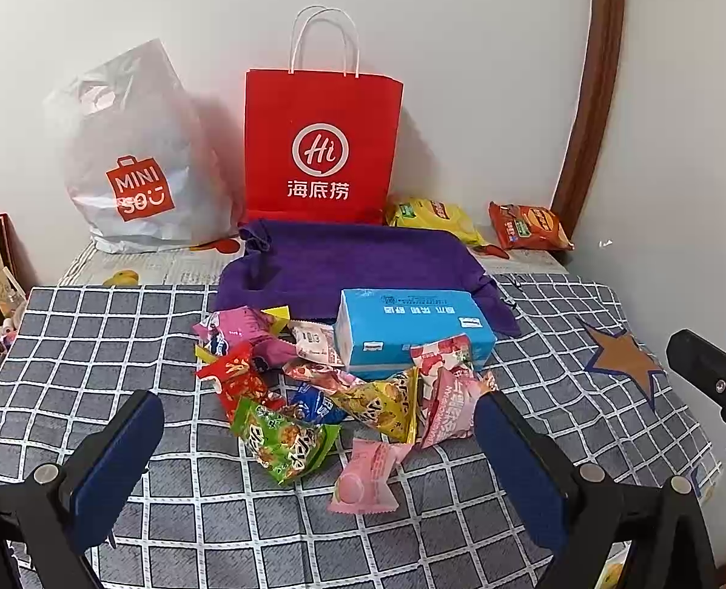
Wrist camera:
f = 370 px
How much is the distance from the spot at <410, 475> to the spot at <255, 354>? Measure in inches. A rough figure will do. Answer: around 7 in
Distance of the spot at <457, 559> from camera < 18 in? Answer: yep
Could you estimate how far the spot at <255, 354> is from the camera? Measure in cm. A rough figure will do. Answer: around 34 cm
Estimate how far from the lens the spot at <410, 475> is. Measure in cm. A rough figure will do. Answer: around 28 cm
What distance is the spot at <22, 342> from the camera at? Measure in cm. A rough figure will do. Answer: around 31 cm
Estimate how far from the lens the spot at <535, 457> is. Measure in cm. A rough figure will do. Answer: around 8 cm
